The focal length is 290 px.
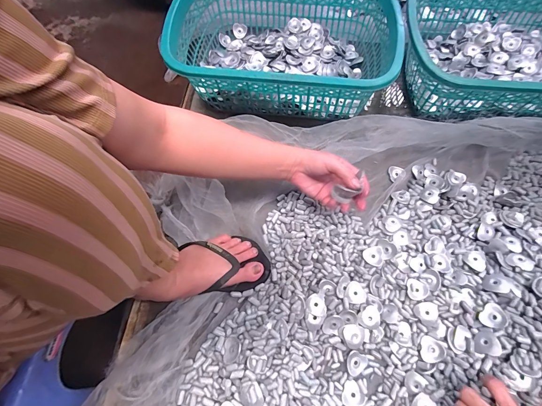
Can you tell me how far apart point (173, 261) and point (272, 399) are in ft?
0.812

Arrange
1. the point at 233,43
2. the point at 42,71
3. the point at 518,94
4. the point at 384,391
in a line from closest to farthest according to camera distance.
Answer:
the point at 42,71
the point at 384,391
the point at 518,94
the point at 233,43

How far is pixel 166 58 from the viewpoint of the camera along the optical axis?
0.513 meters

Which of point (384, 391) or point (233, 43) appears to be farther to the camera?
point (233, 43)

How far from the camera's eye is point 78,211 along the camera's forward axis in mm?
188

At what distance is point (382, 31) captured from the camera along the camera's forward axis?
0.594 metres

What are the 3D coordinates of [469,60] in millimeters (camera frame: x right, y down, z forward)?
(450, -323, 602)

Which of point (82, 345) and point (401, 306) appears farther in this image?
point (82, 345)

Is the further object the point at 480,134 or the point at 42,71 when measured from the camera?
the point at 480,134

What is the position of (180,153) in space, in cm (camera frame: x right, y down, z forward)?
(-11.3, -6.3, 36.7)

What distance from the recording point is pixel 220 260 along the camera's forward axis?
492mm

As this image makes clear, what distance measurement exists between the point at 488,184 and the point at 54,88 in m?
0.682

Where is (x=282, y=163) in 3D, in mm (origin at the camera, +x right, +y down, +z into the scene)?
(19, -61, 429)

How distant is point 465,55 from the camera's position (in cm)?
61.2

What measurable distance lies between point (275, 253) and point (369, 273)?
0.169 metres

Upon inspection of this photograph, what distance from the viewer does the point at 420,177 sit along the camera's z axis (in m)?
0.559

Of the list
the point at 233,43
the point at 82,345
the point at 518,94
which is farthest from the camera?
the point at 233,43

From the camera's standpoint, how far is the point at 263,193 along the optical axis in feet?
1.834

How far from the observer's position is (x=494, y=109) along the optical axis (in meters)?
0.547

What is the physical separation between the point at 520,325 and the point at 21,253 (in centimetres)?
57.5

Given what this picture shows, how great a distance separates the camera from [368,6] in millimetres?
624

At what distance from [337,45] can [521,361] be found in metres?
0.706

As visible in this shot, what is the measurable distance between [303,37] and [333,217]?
1.451 feet
